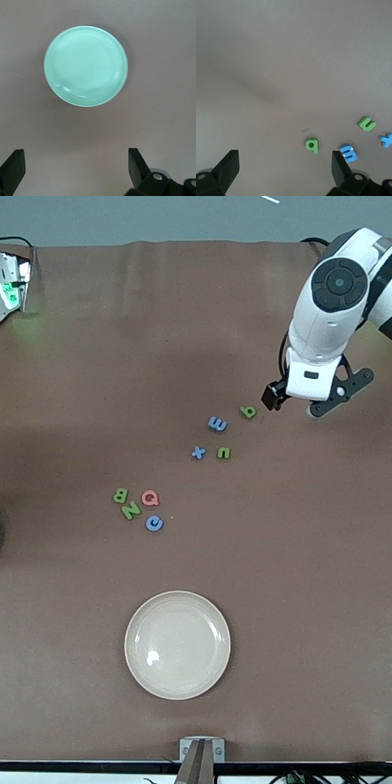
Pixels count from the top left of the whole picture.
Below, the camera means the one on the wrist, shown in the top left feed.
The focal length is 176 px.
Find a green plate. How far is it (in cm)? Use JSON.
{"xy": [85, 65], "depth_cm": 44.1}
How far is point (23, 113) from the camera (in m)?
0.503
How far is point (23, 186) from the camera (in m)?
0.606
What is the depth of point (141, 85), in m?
0.453
